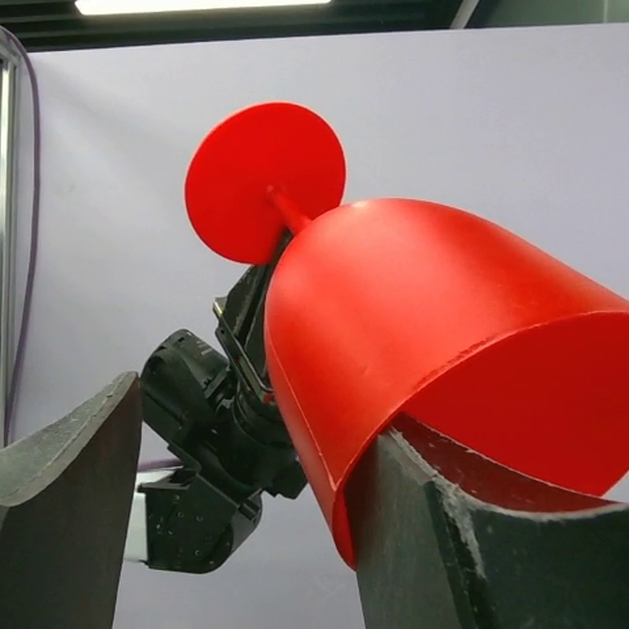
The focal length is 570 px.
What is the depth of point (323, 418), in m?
0.126
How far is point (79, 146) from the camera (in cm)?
78.5
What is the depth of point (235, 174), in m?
0.251
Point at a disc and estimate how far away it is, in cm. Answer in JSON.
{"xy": [270, 151], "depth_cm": 25.2}
